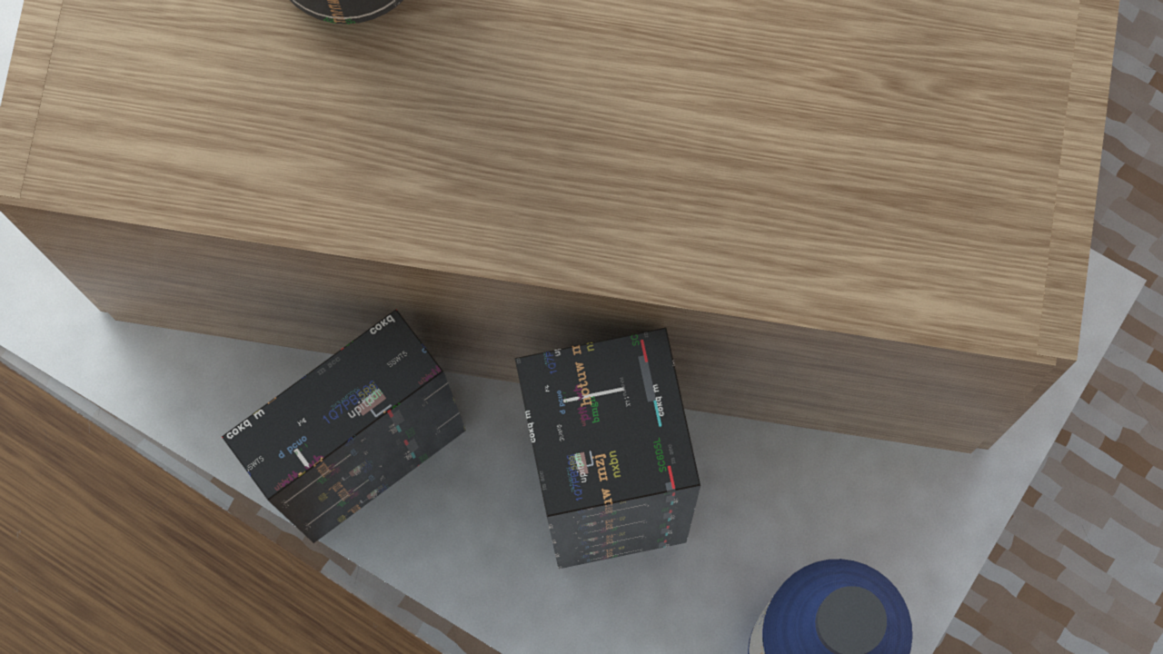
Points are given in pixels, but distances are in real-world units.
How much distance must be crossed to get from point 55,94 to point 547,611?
38.0 centimetres

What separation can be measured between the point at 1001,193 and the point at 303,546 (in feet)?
1.410

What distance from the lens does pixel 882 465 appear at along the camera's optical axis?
1.222 metres

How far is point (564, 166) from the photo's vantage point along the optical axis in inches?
39.74

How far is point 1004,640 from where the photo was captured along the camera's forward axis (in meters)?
1.203

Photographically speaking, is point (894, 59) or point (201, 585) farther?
point (201, 585)

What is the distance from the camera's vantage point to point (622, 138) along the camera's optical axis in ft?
3.319

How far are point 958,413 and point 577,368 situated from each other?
0.213m

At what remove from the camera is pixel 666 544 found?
3.945 feet

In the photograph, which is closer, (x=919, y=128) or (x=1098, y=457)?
(x=919, y=128)

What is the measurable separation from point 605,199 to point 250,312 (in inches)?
9.49

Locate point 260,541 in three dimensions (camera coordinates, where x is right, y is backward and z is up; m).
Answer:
(-0.272, -1.955, -0.182)

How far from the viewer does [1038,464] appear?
1.221 metres

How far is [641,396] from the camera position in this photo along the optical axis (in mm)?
1017

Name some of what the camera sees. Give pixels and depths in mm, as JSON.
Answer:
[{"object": "bottle", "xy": [834, 613], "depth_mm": 1003}]

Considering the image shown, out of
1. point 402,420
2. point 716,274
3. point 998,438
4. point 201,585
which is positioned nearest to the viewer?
point 716,274

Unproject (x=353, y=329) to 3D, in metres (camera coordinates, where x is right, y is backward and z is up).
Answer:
(-0.114, -1.161, -0.001)

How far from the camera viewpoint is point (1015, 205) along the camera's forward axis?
1003mm
